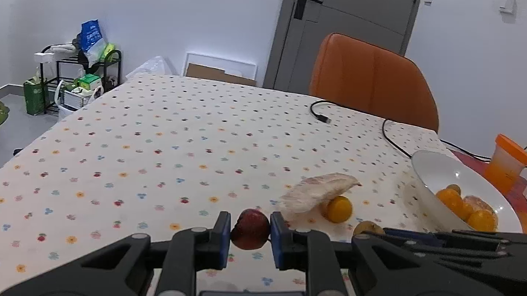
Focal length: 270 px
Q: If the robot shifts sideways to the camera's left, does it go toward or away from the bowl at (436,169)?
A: away from
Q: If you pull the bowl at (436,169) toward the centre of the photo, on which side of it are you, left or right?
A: left
